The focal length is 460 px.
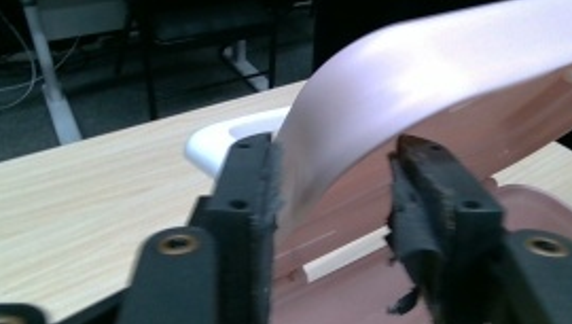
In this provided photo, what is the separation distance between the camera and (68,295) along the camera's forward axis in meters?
0.363

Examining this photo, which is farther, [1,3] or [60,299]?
[1,3]

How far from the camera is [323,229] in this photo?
220mm

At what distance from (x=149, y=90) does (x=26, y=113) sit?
0.577 m

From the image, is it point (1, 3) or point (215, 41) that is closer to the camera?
point (215, 41)

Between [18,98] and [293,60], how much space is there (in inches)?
43.97

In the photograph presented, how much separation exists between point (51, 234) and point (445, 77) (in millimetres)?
414

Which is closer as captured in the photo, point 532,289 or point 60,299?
point 532,289

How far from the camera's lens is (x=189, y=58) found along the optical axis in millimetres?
2036

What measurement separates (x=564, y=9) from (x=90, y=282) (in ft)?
1.211

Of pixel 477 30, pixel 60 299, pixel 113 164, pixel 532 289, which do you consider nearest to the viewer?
pixel 532 289

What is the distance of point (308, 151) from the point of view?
0.295 ft

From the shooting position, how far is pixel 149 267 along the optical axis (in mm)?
65

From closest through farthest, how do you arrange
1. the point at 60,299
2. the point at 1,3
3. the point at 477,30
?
1. the point at 477,30
2. the point at 60,299
3. the point at 1,3

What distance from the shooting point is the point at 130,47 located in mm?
1997

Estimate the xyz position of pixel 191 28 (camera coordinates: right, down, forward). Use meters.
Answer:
(-0.267, -0.380, 1.306)

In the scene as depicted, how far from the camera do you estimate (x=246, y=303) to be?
0.078 meters

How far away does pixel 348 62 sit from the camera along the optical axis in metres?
0.086

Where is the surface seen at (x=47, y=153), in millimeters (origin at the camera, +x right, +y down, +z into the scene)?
(-257, -9, 501)

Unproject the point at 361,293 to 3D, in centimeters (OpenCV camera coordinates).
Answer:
(4.4, 7.6, 26.7)

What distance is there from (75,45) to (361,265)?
1812 millimetres

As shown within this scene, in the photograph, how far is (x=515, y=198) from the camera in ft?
0.973

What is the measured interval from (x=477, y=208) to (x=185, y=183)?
418mm
